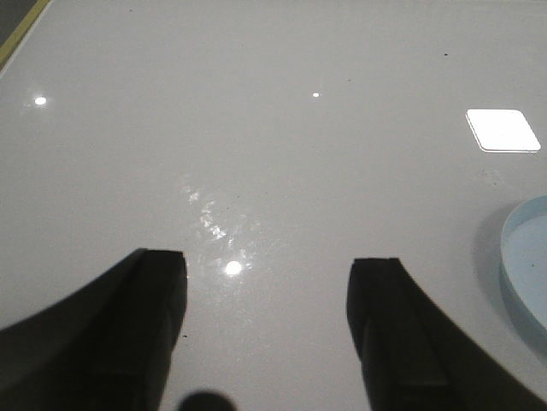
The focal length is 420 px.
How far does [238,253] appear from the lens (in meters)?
0.390

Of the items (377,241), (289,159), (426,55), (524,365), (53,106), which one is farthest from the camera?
(426,55)

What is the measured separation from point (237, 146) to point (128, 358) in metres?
0.416

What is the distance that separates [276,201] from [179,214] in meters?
0.098

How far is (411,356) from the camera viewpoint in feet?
0.254

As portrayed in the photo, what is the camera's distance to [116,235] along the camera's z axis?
0.401 metres

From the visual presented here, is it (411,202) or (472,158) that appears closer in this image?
(411,202)

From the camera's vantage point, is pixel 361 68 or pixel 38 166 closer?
pixel 38 166

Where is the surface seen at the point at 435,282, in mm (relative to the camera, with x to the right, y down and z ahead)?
(144, 85, 377)

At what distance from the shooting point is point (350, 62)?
1.981 ft

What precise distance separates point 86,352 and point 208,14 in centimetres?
68.9

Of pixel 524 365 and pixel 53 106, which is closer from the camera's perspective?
pixel 524 365

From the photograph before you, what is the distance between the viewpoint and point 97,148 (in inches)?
18.76

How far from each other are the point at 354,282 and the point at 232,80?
49.7 cm

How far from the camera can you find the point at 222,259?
1.265 feet

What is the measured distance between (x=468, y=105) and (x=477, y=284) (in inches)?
10.39

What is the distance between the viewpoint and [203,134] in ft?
1.629

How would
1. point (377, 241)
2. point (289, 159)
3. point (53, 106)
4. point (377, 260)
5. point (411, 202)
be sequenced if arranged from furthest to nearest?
point (53, 106), point (289, 159), point (411, 202), point (377, 241), point (377, 260)

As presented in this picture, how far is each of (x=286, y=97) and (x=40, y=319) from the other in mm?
493

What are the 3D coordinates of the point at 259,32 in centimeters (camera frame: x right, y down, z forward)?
(-2.3, -23.7, 65.1)

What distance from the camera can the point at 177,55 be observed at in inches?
23.82

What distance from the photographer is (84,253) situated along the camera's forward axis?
387 millimetres

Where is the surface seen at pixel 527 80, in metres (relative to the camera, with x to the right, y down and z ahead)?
(0.350, -0.147, 0.584)
